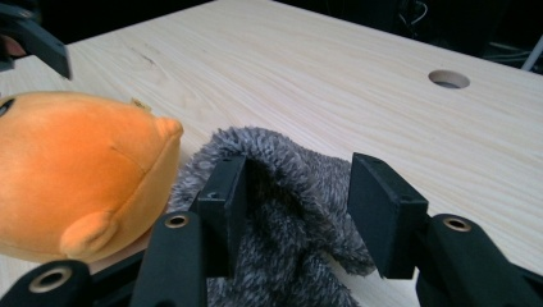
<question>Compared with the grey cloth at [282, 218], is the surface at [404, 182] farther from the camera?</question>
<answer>No.</answer>
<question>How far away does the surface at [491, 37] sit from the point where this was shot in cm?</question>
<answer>134.8cm.</answer>
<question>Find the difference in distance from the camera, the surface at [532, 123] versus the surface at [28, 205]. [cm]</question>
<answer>14.6cm.</answer>
